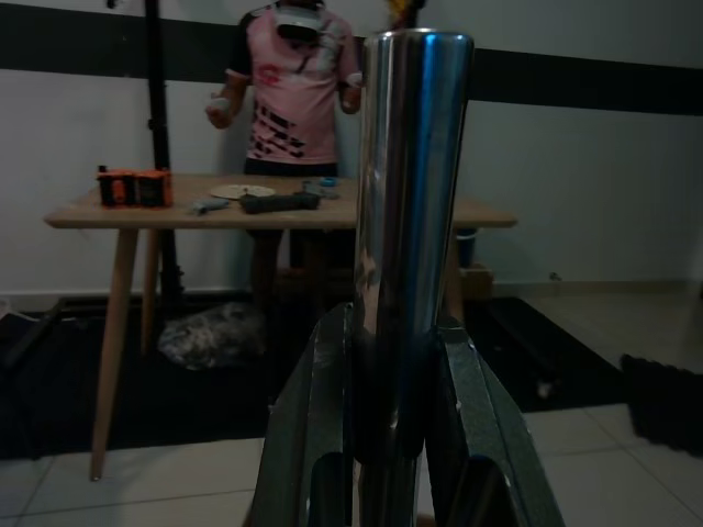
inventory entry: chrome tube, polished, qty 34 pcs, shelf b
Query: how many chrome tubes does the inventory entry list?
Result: it lists 34 pcs.
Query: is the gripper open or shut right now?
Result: it looks closed around the metal cylinder.
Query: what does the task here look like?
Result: gripping a shiny metal cylinder
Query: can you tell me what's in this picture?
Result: a shiny metal cylinder stands upright between dark gripper jaws, with someone in a pink and black shirt and a headset behind a wooden table with a few items on it.
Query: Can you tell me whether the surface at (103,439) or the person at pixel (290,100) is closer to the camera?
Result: Looks like the surface at (103,439).
